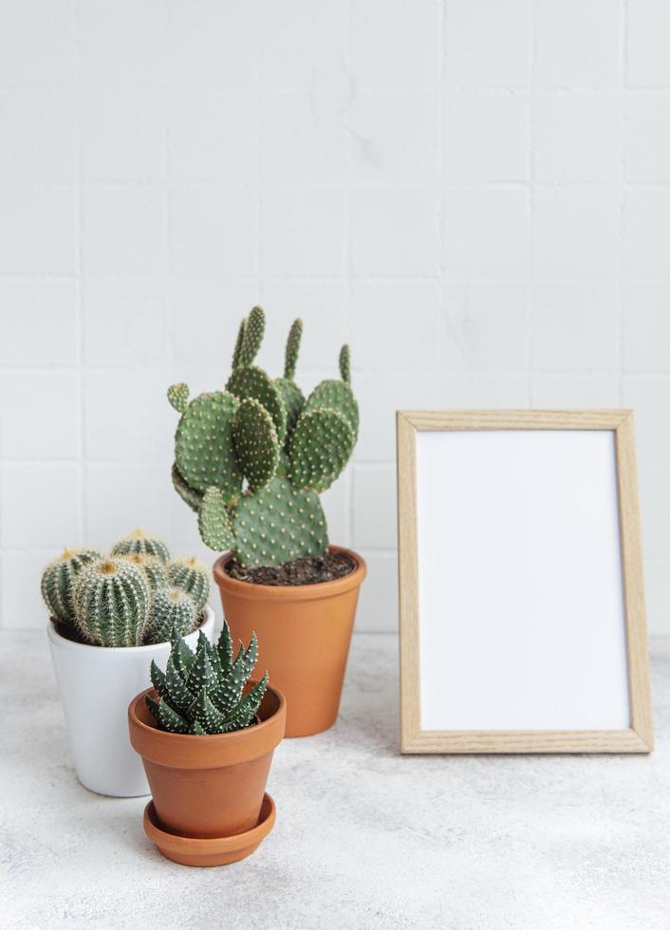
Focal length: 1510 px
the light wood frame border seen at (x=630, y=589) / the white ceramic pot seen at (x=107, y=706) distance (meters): 0.36
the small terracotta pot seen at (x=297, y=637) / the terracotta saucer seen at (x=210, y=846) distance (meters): 0.20
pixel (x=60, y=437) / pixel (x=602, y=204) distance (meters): 0.48
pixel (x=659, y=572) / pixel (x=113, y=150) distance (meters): 0.56
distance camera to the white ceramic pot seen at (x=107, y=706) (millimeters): 958
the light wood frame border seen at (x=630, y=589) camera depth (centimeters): 104
